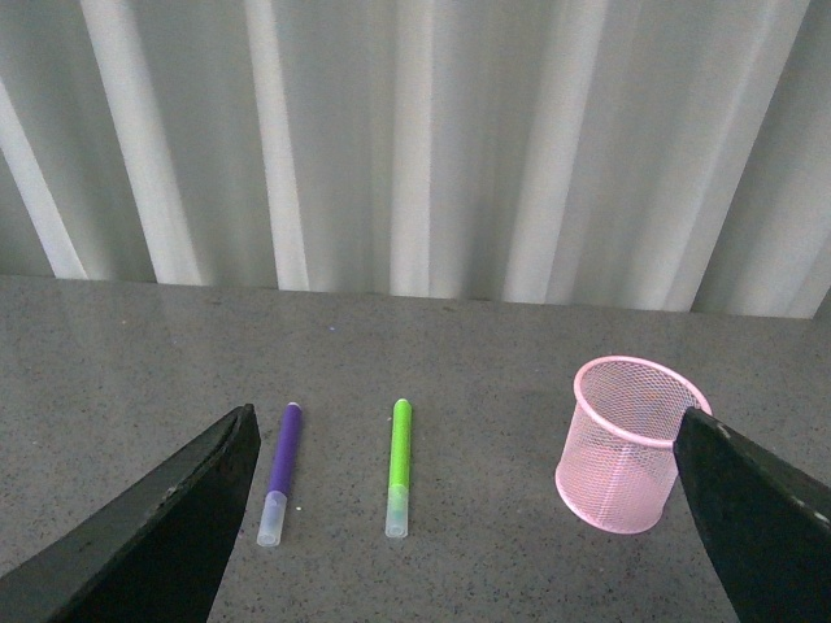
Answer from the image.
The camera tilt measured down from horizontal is 31°.
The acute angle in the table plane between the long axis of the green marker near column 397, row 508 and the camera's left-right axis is 89°.
